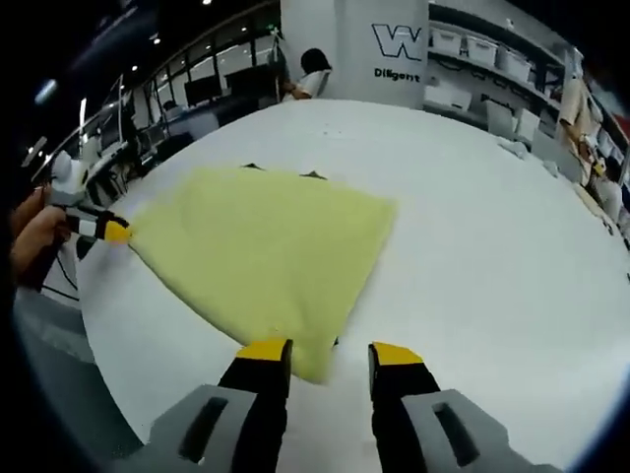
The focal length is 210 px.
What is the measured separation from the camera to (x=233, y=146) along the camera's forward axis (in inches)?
17.20

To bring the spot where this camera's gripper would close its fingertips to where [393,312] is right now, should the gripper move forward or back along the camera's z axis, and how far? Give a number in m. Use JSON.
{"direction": "forward", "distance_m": 0.026}

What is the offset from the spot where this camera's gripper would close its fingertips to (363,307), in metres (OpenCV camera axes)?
(0.019, -0.007, 0.031)

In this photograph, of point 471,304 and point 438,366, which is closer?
point 438,366

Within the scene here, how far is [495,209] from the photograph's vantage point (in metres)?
0.240

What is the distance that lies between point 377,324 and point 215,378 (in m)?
0.134

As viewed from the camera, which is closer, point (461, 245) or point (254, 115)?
point (461, 245)

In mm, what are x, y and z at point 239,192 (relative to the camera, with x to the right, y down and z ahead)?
(-119, -75, 263)

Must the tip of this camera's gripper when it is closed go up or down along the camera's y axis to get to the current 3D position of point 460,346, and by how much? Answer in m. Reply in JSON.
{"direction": "down", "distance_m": 0.024}

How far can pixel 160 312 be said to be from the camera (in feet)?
0.505

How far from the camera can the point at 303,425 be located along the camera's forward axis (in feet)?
0.328

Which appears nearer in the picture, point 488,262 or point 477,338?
point 477,338

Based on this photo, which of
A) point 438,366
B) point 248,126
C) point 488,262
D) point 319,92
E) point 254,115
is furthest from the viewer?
point 319,92

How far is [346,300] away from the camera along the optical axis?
6.11 inches

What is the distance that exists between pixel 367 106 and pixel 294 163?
618 mm

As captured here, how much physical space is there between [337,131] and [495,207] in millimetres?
383

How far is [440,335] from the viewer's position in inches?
5.35

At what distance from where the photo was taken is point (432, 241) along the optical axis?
0.201 m

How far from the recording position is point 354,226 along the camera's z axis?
0.683 feet

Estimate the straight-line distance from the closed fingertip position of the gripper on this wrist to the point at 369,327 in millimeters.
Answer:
30

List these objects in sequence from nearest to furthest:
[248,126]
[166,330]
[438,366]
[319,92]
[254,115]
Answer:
[438,366]
[166,330]
[248,126]
[254,115]
[319,92]

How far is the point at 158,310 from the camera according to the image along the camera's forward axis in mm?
155

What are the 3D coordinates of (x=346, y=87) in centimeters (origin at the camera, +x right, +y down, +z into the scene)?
(26.0, -196.5, 199.9)

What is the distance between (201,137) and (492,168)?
8.169ft

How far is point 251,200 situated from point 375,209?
15.3 cm

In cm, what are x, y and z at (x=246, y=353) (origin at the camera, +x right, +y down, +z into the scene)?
(-3.8, 5.0, 8.5)

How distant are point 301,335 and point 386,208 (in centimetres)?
16.3
